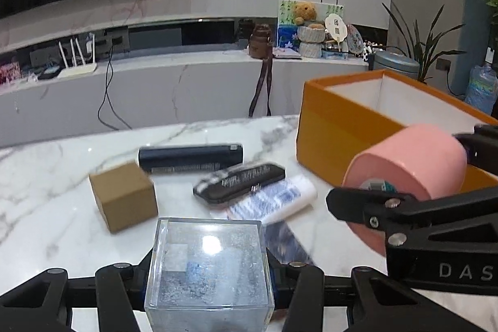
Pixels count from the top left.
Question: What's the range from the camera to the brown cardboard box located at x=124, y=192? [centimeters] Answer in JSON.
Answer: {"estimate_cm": 29.4}

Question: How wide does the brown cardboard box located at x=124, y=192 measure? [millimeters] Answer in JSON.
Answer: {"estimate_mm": 60}

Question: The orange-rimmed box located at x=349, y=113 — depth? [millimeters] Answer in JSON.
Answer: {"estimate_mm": 297}

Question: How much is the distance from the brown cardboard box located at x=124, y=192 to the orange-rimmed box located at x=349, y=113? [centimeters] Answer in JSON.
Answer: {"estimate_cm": 25.0}

